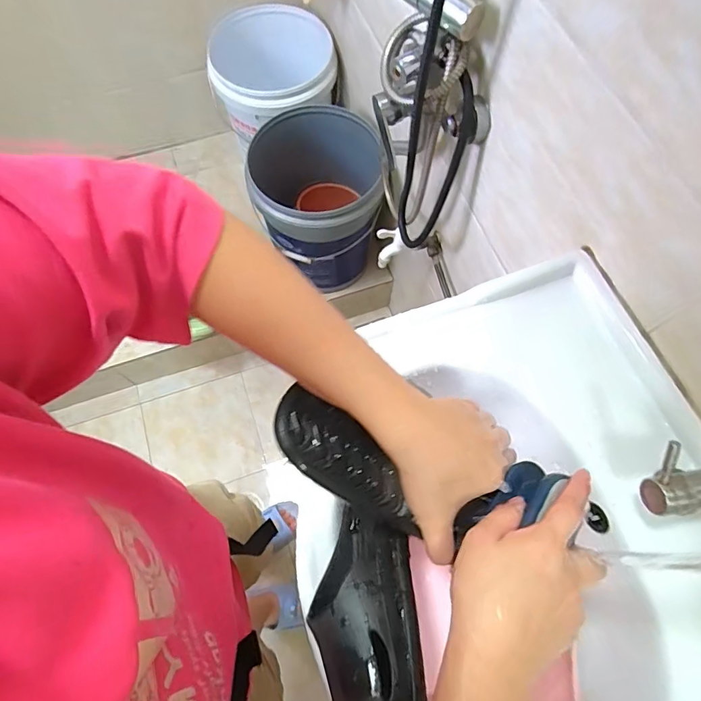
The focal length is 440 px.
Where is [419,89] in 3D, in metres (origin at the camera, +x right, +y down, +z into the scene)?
(0.087, -0.330, 0.561)

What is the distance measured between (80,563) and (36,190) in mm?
153

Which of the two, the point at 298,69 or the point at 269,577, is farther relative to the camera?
the point at 298,69

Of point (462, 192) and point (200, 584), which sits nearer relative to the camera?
point (200, 584)

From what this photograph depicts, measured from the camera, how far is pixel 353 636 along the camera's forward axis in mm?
298

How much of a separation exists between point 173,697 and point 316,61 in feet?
4.52

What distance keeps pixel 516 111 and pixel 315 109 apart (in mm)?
619

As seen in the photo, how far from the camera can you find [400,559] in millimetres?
337

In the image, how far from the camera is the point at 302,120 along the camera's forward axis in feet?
3.33

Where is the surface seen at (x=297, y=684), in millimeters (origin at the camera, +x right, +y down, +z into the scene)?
(-126, 797, 1058)

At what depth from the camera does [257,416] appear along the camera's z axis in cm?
130.4

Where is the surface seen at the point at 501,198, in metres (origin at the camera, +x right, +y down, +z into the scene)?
(0.209, -0.211, 0.614)

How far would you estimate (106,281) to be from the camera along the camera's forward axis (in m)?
0.20

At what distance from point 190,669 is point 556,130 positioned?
1.841 ft

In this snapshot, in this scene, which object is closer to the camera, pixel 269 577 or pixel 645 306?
pixel 645 306

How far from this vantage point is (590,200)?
0.47 meters

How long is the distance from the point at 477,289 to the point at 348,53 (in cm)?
81.6

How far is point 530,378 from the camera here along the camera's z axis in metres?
0.47

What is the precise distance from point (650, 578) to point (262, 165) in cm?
110.4

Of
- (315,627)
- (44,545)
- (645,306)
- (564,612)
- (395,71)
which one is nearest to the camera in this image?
(44,545)

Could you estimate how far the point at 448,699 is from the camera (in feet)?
0.73

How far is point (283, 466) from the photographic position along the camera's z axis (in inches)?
48.09

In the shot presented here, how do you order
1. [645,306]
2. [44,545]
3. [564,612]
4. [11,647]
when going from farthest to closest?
[645,306] > [564,612] > [44,545] > [11,647]
